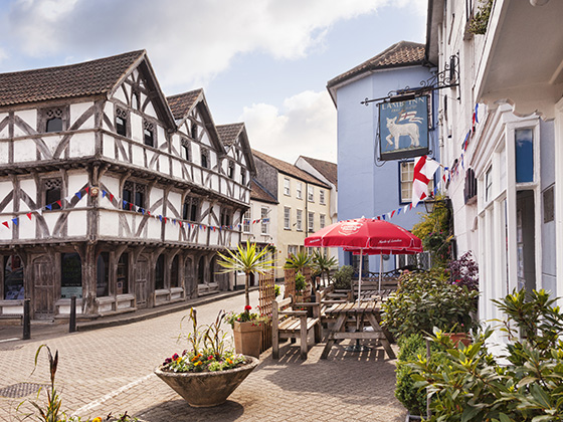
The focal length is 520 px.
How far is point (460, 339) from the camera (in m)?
6.37
